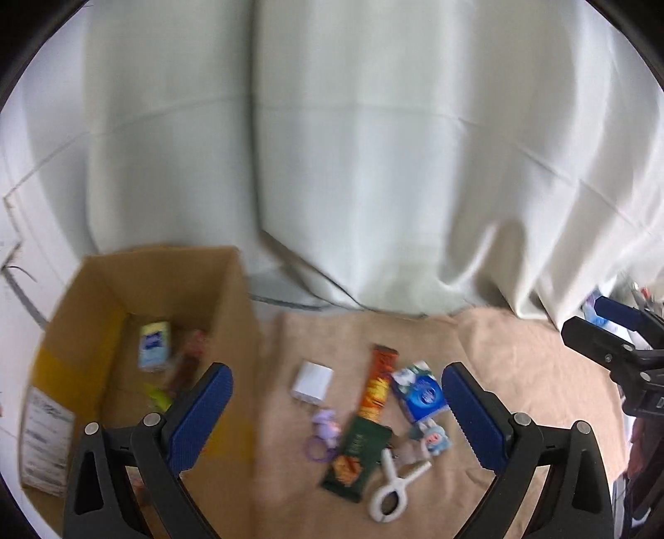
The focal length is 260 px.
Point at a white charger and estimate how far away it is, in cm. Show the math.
Position in the image: (312, 384)
Endpoints: (295, 377), (327, 389)
Apparent size = sqrt((327 - 295)**2 + (389 - 377)**2) = 34 px
Physical size ~ 3.8 cm
Depth = focal length * physical size / apparent size = 260 * 3.8 / 34 = 29.1 cm
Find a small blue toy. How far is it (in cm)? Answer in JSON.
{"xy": [436, 440], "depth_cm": 22.8}
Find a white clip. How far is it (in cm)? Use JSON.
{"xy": [396, 487], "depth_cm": 20.1}
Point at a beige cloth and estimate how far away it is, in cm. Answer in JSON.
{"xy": [519, 373], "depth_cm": 29.9}
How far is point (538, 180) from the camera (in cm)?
18.5
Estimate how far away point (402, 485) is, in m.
0.204
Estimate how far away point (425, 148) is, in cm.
21.7
